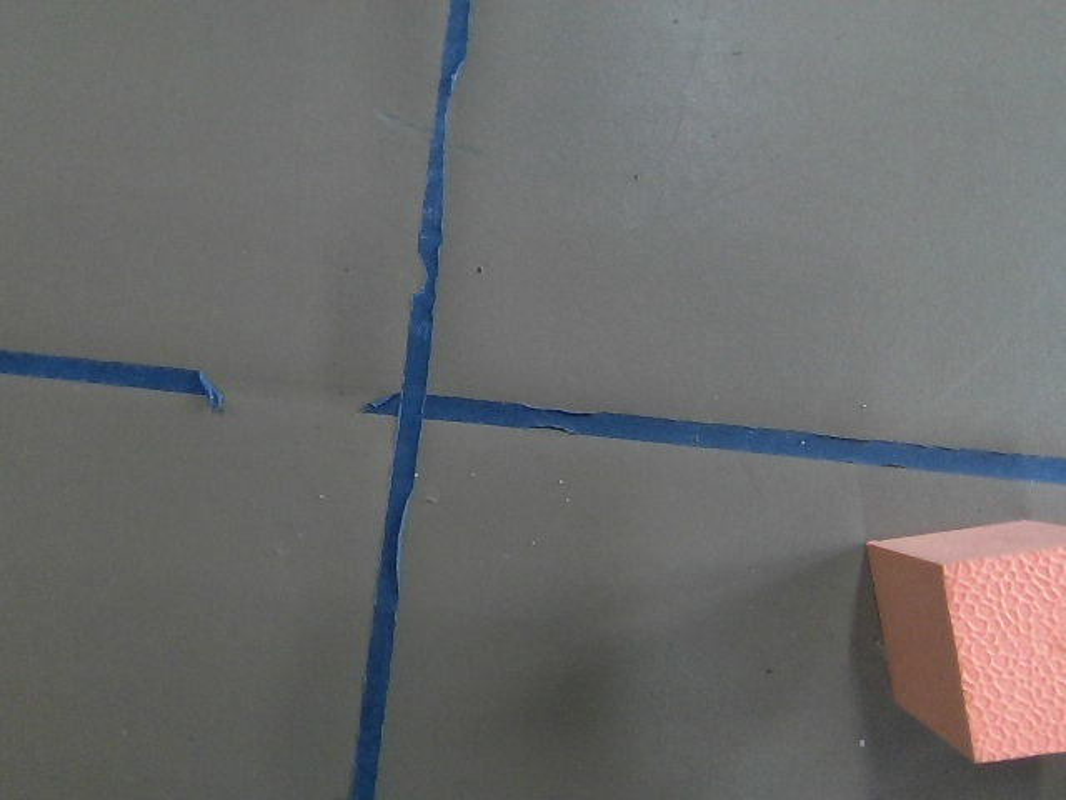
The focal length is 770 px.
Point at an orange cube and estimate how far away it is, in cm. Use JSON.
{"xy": [971, 599], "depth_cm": 23.3}
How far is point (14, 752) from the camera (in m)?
0.312
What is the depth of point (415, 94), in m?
0.319
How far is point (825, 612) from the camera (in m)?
0.294
